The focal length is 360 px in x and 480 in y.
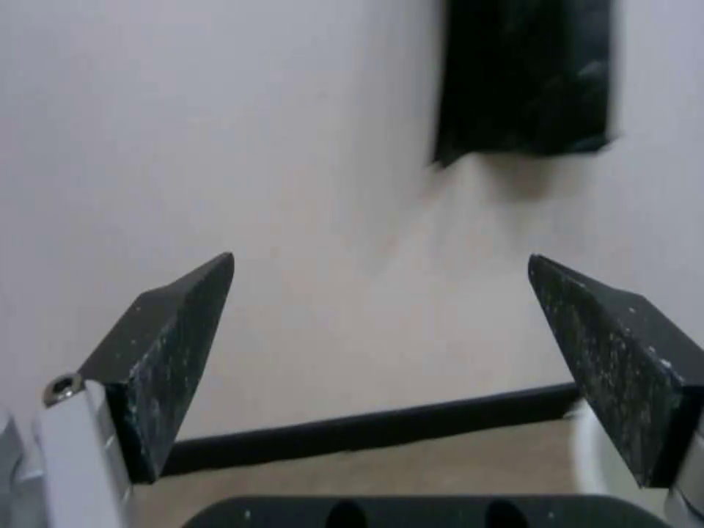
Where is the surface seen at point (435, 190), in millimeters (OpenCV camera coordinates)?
(127, -84, 538)

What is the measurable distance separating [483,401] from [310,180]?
1.386ft

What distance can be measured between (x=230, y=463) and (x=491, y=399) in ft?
1.55

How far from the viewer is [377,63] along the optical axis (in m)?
0.48

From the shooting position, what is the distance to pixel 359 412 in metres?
0.64

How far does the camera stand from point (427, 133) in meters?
0.51

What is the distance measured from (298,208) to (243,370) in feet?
0.75

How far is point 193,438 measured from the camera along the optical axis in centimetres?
62.3

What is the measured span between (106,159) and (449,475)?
628 mm

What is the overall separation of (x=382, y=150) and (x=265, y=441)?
42.1cm

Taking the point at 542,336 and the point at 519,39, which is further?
the point at 542,336

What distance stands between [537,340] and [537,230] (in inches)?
6.05

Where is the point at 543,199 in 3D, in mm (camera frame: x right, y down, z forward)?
(299, -77, 553)

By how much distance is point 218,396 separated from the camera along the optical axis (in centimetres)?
60.7

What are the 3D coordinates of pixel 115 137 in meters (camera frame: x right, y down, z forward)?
(-0.320, -0.130, 0.485)

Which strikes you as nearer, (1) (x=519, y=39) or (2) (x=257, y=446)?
(1) (x=519, y=39)

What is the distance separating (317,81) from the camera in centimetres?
48.5

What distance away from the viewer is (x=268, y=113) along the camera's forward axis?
49.1 centimetres

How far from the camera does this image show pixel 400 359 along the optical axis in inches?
24.20

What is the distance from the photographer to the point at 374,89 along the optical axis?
19.40 inches

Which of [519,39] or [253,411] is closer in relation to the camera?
[519,39]
